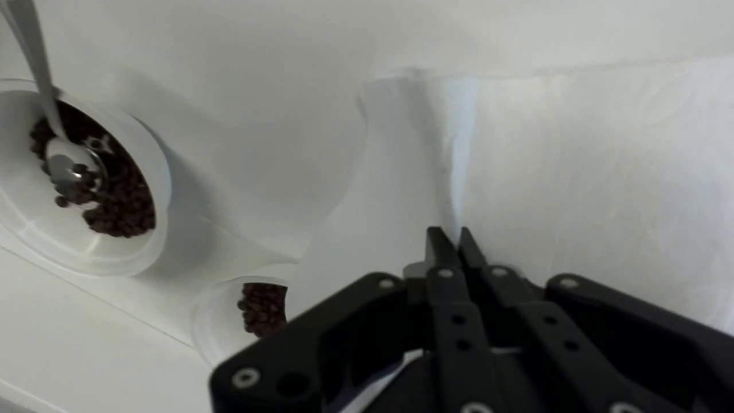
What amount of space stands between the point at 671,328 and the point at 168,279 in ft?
1.34

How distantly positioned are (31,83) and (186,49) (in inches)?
4.91

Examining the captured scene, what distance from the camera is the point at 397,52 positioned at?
26.5cm

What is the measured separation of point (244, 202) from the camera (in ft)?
1.13

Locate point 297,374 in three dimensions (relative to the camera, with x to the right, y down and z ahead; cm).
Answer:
(-1.5, 3.4, 8.7)

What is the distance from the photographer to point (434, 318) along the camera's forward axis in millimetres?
98

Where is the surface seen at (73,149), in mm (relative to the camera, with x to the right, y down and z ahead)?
(-224, -45, 318)

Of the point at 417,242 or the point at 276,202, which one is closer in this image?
the point at 417,242

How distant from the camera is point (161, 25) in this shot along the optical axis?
0.28 meters

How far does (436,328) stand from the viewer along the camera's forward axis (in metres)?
0.09

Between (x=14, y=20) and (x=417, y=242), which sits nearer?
(x=417, y=242)

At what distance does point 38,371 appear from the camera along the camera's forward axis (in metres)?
0.54

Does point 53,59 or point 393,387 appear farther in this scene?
point 53,59

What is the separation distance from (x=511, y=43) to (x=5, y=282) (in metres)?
0.56

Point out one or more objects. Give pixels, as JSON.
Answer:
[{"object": "napkin", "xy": [573, 172]}]

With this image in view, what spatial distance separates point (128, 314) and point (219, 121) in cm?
27.5

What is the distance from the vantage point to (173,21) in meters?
0.28

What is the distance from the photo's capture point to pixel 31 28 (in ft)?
0.97
